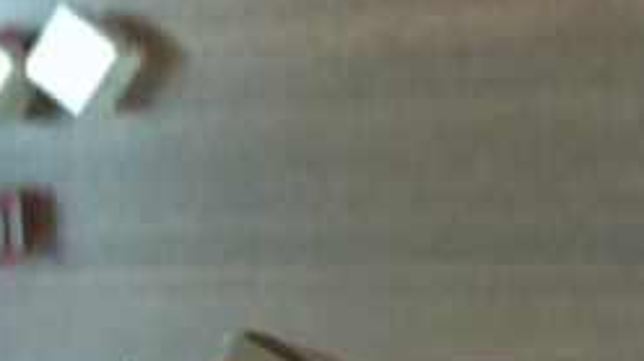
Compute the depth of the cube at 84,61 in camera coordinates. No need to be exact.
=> 32 centimetres
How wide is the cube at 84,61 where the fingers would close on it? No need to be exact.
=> 4 centimetres
